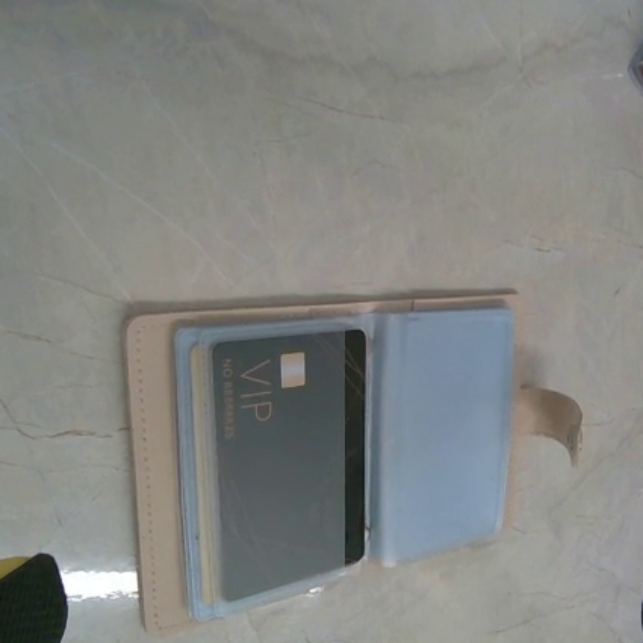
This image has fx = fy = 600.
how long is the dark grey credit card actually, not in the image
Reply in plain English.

Estimated 8.6 centimetres.

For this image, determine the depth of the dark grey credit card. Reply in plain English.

Its depth is about 19.1 centimetres.

